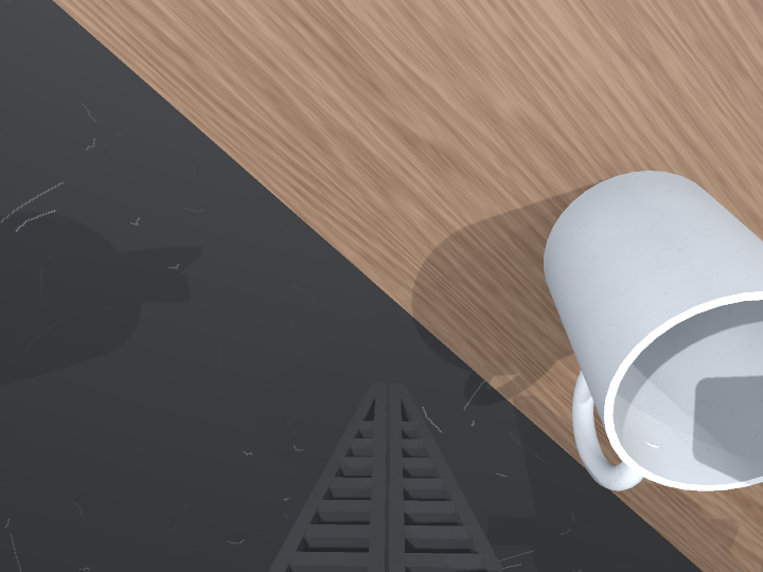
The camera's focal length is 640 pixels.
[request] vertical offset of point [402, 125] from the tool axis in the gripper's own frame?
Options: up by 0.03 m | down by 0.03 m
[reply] up by 0.03 m
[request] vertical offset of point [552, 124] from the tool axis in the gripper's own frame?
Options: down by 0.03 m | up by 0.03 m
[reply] up by 0.03 m
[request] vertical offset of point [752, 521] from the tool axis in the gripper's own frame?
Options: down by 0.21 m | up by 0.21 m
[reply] down by 0.21 m
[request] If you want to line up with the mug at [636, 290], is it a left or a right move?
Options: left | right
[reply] right
